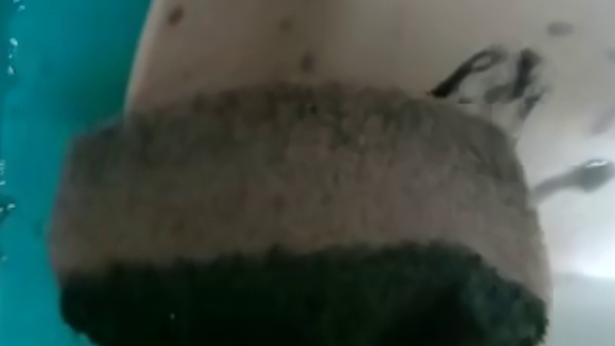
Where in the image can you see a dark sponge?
(296, 220)

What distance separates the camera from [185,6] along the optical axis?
3.50 inches

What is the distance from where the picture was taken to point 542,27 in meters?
0.09

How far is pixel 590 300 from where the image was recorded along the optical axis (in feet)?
0.34

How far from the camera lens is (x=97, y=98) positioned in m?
0.10

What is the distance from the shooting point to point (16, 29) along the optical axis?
97 mm

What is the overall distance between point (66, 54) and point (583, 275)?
0.09m

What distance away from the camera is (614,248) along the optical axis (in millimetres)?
100

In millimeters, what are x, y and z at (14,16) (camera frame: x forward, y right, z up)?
(96, -47, 25)

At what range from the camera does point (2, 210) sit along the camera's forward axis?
112 mm

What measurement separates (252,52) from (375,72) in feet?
0.06

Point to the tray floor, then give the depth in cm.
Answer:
[72,27], 9.7 cm

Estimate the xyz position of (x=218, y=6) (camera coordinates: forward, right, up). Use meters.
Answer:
(0.088, -0.013, 0.024)

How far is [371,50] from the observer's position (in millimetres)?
91
